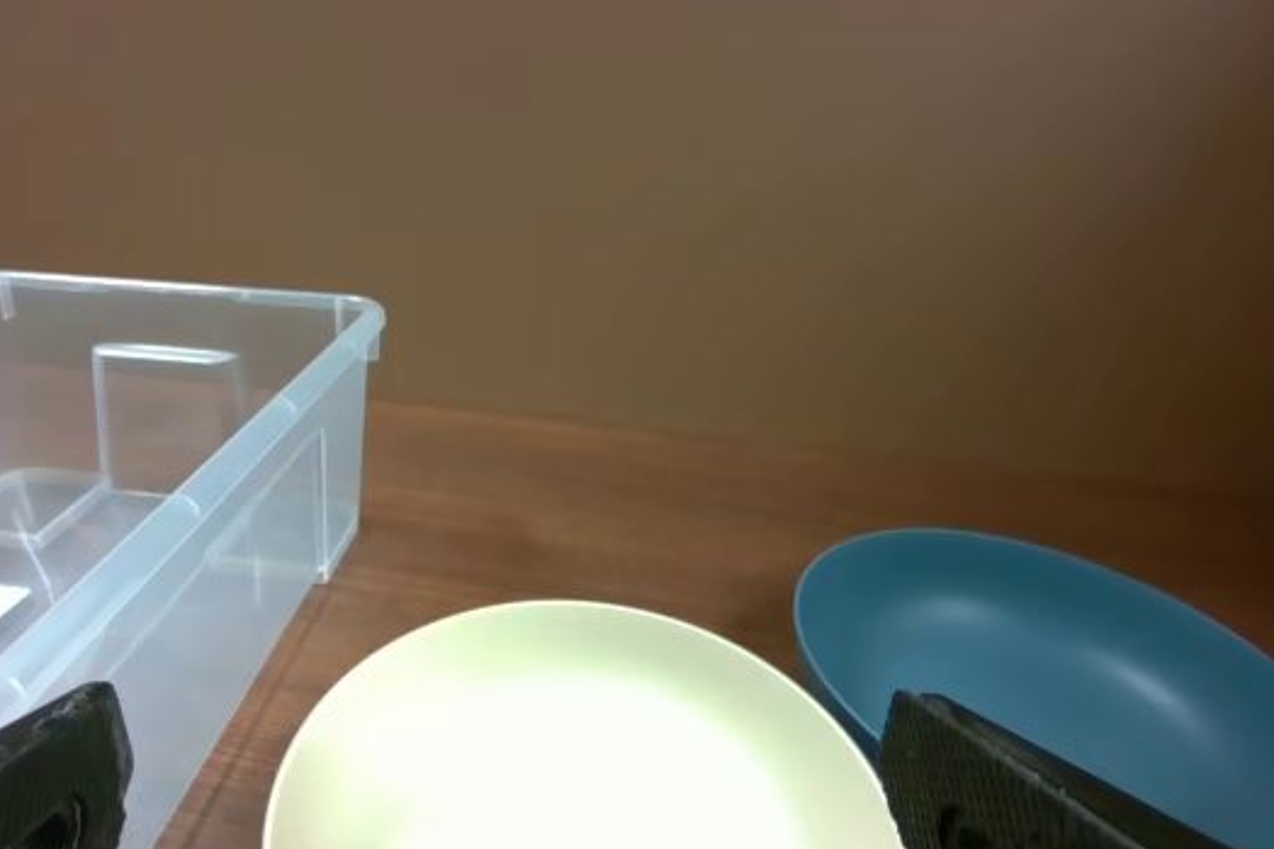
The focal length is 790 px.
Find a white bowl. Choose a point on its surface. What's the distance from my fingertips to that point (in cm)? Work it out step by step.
Where the fingertips would meet: at (523, 725), depth ≈ 9.5 cm
White bowl: at (562, 738), depth ≈ 33.2 cm
Ahead = object depth - fingertip depth = 33.2 - 9.5 = 23.7 cm
Right of the fingertips ≈ 1.6 cm
Down from the fingertips ≈ 9.3 cm
Straight-line distance = sqrt(ahead^2 + right^2 + down^2) = sqrt(23.7^2 + 1.6^2 + 9.3^2) = 25.5 cm
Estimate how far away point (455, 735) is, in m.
0.319
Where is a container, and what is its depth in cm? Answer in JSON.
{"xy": [76, 439], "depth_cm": 49.9}
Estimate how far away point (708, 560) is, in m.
0.467
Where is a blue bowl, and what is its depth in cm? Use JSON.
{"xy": [978, 619], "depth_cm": 40.9}
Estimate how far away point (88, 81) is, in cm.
58.4
